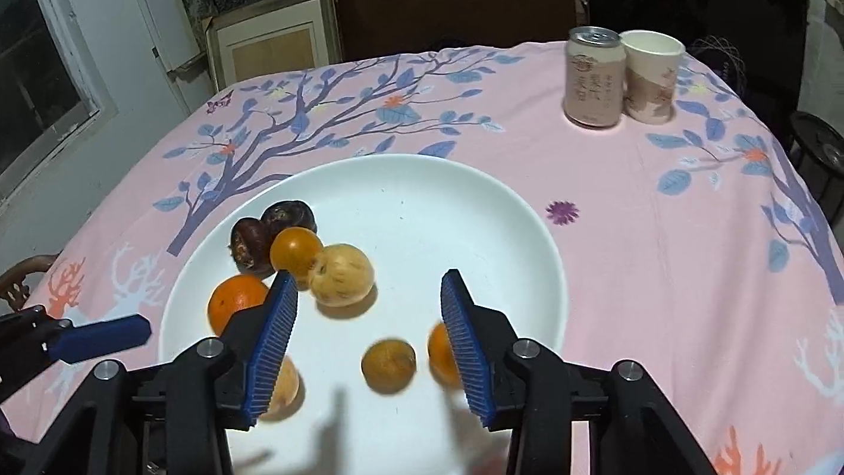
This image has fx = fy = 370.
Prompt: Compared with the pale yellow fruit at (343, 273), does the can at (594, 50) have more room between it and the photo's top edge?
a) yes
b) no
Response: b

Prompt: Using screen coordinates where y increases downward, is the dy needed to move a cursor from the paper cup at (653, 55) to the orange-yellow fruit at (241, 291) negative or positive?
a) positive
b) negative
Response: a

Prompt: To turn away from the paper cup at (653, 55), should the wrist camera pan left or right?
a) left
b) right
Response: a

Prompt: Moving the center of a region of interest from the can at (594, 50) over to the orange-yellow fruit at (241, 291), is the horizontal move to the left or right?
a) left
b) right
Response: a

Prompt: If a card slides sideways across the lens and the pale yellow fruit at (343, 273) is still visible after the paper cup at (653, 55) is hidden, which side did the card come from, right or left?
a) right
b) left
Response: a

